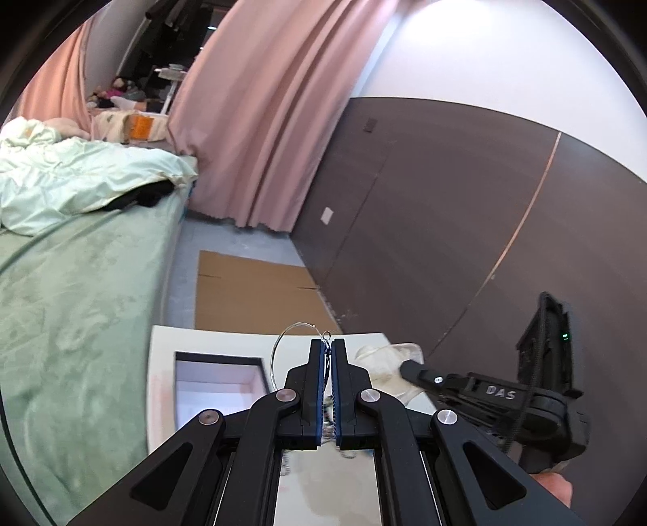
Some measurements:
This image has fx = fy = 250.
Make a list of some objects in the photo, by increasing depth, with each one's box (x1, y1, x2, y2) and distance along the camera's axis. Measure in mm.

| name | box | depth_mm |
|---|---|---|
| white open box | [174, 352, 269, 430] | 281 |
| black cloth | [99, 180, 174, 211] | 543 |
| orange box | [130, 115, 154, 141] | 835 |
| brown cardboard sheet | [195, 251, 341, 334] | 1108 |

